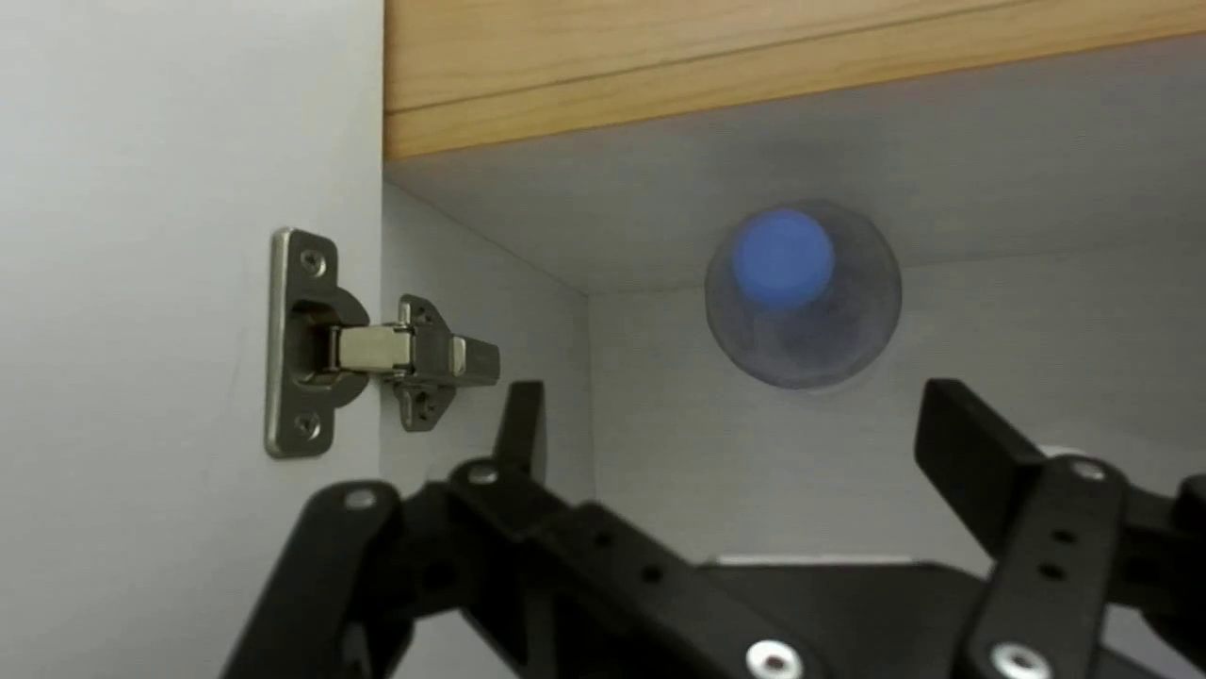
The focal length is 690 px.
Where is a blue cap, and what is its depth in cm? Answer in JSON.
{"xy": [785, 246], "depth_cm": 21.4}
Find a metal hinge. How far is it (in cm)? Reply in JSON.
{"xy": [328, 350], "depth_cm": 20.7}
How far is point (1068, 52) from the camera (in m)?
0.184
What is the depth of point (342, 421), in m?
0.202
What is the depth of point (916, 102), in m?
0.208
